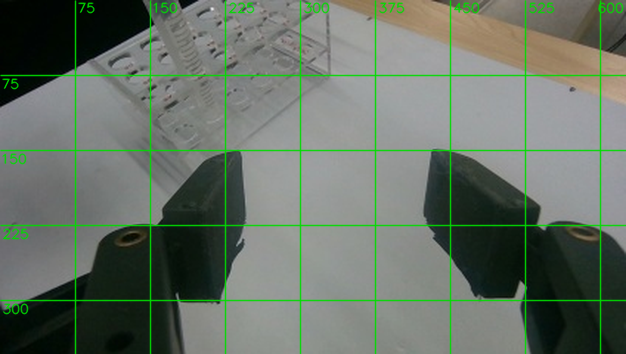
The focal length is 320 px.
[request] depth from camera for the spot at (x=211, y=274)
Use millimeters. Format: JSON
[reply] {"estimate_mm": 74}
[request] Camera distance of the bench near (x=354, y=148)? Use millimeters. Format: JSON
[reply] {"estimate_mm": 243}
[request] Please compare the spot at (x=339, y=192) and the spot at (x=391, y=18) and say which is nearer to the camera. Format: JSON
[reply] {"estimate": "spot at (x=339, y=192)"}
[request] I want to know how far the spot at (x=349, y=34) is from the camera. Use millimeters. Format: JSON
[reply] {"estimate_mm": 330}
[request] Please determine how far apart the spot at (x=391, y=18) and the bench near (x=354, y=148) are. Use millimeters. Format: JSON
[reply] {"estimate_mm": 220}
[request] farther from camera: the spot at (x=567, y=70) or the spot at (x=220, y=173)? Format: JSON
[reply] {"estimate": "spot at (x=567, y=70)"}
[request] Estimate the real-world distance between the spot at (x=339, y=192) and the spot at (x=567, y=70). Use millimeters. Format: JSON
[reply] {"estimate_mm": 262}
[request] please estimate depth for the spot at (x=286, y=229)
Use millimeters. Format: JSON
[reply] {"estimate_mm": 209}
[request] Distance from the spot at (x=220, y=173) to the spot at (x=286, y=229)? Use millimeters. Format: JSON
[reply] {"estimate_mm": 128}
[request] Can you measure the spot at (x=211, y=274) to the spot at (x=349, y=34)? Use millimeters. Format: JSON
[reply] {"estimate_mm": 313}
